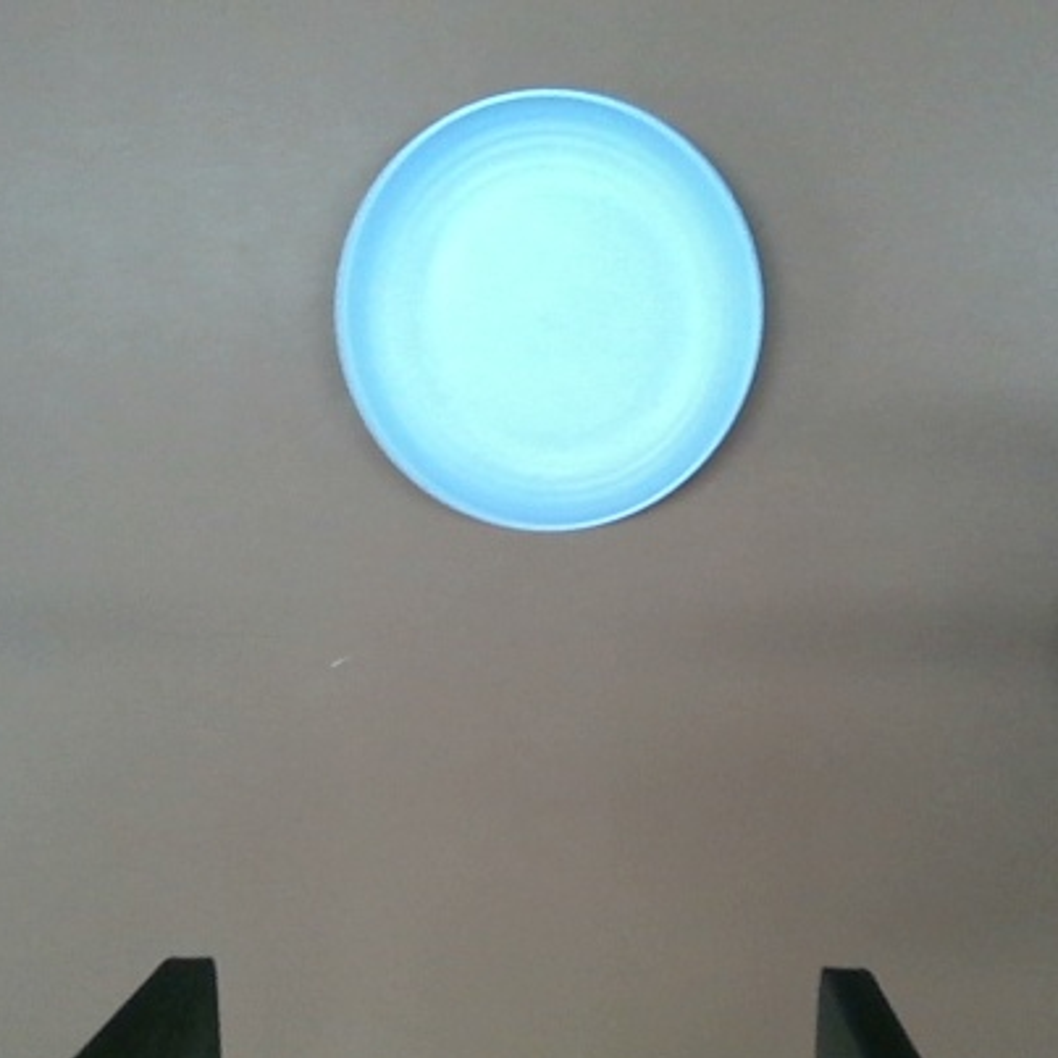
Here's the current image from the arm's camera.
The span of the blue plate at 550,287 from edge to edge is 20 cm.
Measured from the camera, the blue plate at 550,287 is 49 cm away.
